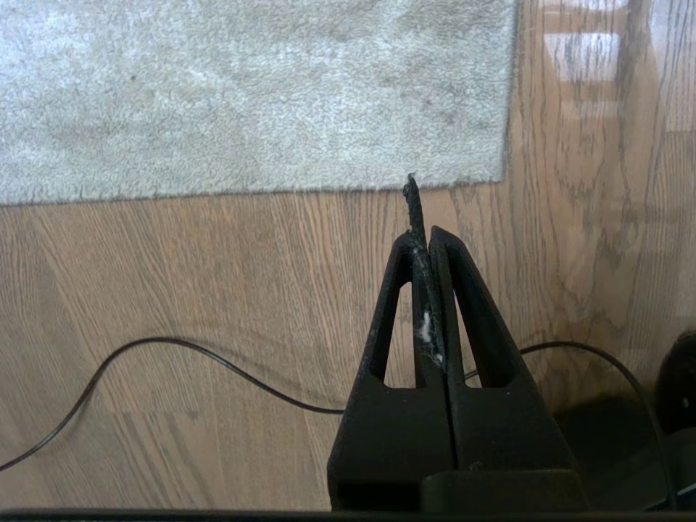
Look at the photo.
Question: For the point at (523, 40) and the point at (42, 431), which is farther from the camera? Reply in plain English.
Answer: I'd go with the point at (42, 431).

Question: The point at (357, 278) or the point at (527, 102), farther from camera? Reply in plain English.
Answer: The point at (357, 278), I'd say.

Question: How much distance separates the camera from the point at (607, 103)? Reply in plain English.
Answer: 412mm or so.

